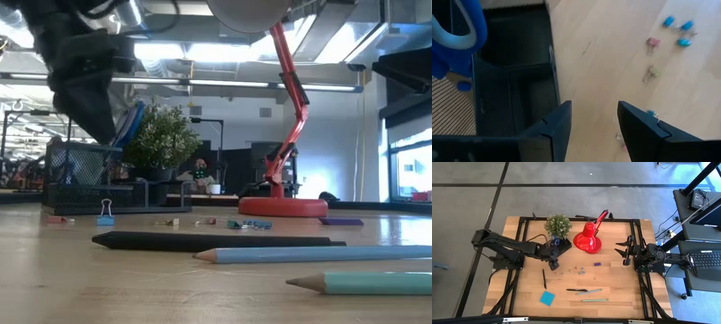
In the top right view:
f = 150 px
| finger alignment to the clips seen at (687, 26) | right by 16.1cm and up by 6.2cm |
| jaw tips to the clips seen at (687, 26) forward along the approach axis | 14.7cm |
